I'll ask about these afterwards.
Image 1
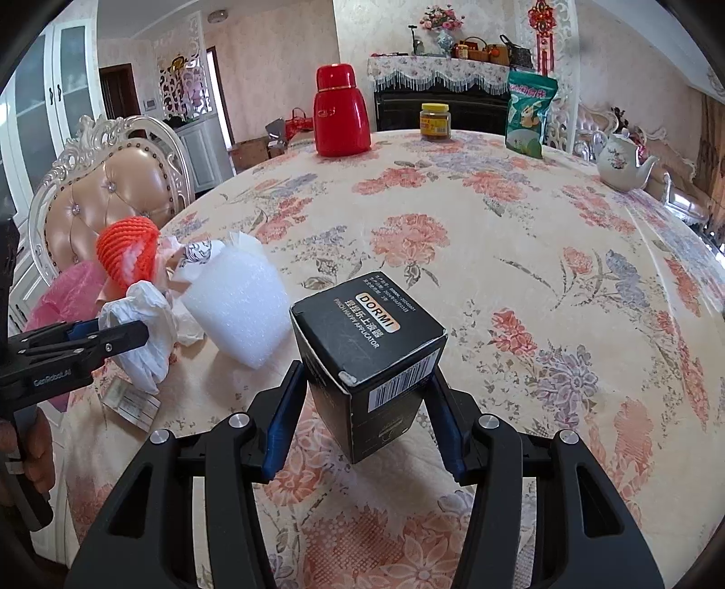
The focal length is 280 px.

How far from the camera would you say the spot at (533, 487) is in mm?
113
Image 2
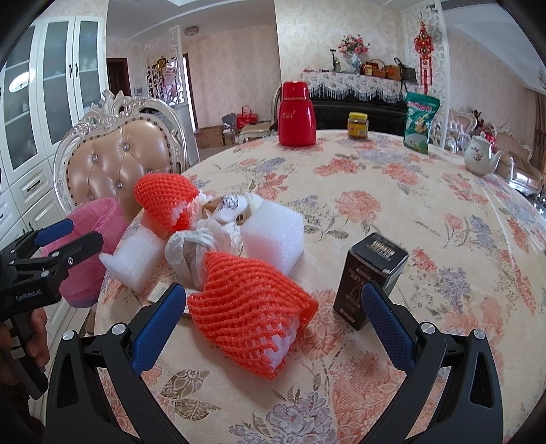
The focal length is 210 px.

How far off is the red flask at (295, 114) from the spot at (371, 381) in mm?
703
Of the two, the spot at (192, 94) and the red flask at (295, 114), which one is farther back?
spot at (192, 94)
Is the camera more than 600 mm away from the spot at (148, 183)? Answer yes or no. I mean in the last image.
No
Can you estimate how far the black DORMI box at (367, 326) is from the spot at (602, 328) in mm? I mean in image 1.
241
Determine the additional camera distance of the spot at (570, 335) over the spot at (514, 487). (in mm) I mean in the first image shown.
141
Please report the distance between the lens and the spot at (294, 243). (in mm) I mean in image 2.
238
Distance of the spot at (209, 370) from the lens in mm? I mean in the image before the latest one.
196
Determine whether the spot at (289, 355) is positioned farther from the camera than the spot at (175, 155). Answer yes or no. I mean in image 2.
No
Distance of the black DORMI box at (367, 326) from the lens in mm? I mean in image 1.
84
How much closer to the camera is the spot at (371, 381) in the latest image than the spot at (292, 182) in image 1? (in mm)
361
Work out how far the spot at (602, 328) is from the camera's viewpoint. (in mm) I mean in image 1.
186
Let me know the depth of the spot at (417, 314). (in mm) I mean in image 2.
178
